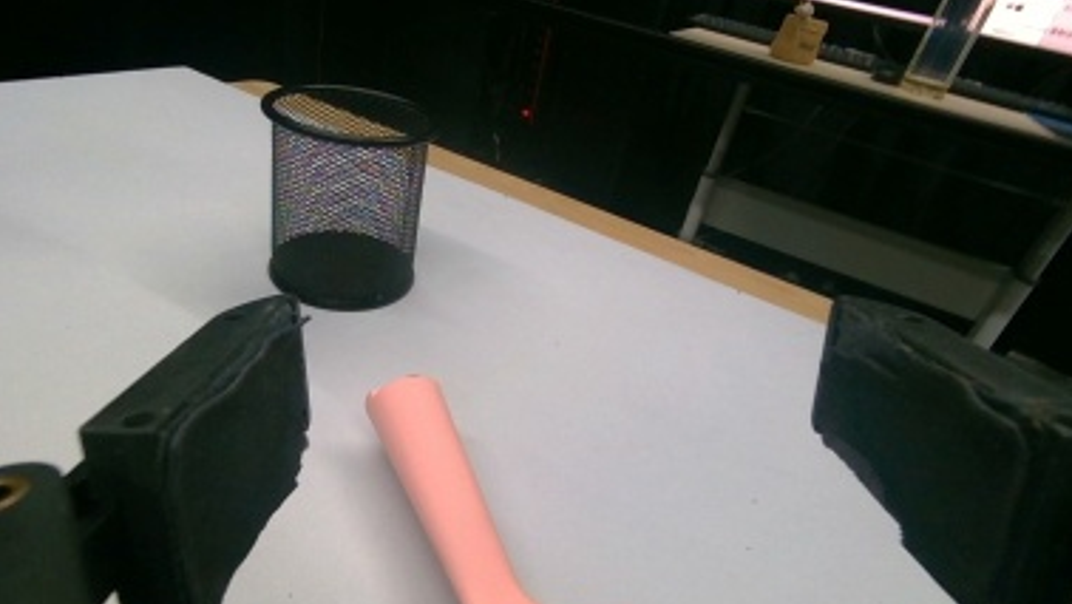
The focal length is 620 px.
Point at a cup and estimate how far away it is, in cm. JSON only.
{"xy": [355, 233], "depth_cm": 31.5}
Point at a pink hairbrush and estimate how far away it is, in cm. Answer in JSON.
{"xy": [404, 404], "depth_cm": 22.6}
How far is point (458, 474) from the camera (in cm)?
21.1
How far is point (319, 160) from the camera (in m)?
0.292
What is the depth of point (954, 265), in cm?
153.2
